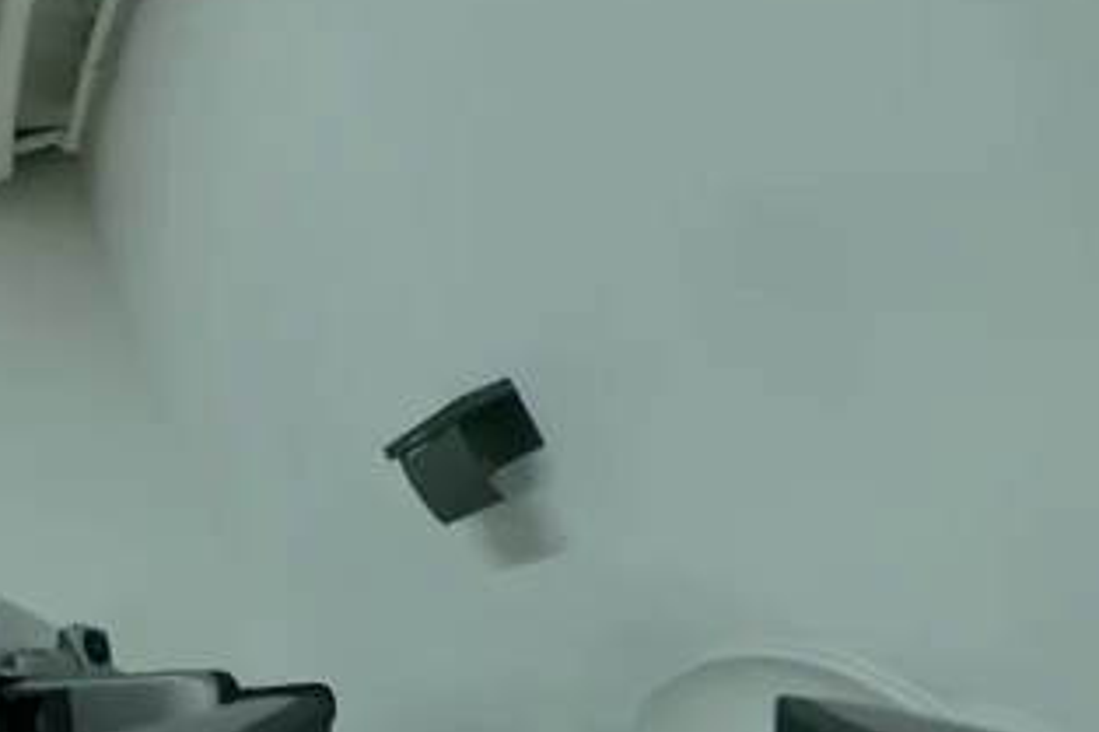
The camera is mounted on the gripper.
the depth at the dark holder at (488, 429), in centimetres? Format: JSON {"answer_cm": 66.9}
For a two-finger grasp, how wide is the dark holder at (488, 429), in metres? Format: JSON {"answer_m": 0.176}
